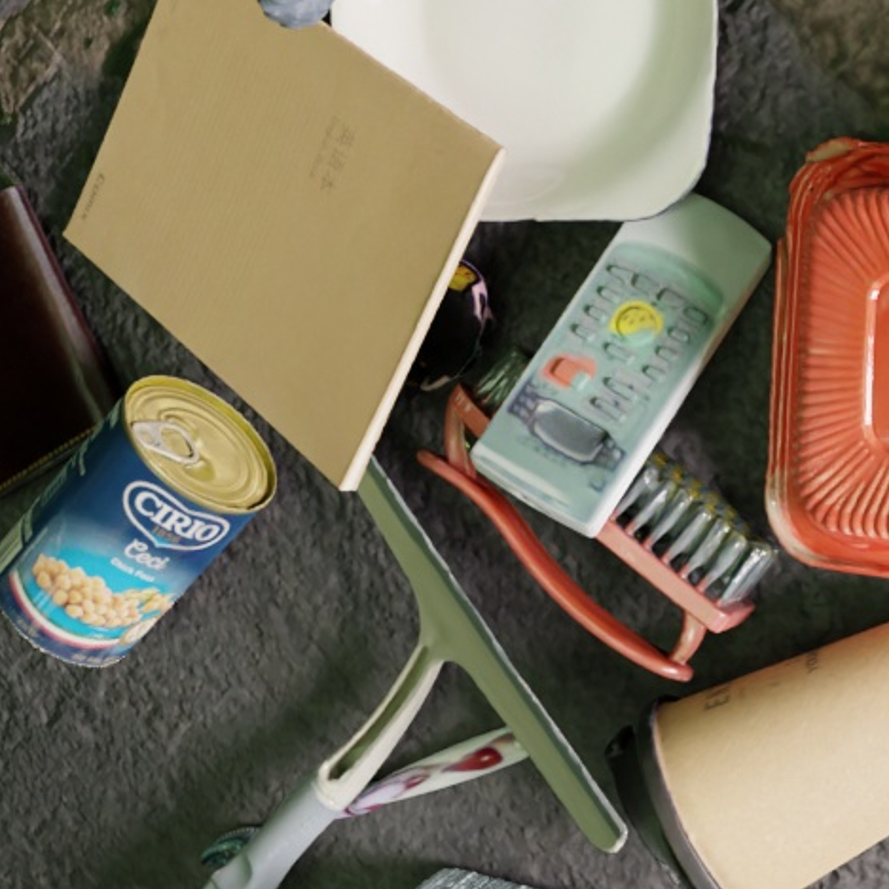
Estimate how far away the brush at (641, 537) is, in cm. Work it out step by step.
Edges: (448, 394), (739, 627)
True size parallel to the image plane ≈ 14.6 cm
Apparent size = sqrt((739 - 448)^2 + (627 - 394)^2) = 373 px
Focal length ≈ 1740 px
Depth = focal length * true size / apparent size = 1740 * 14.6 / 373 = 68.1 cm
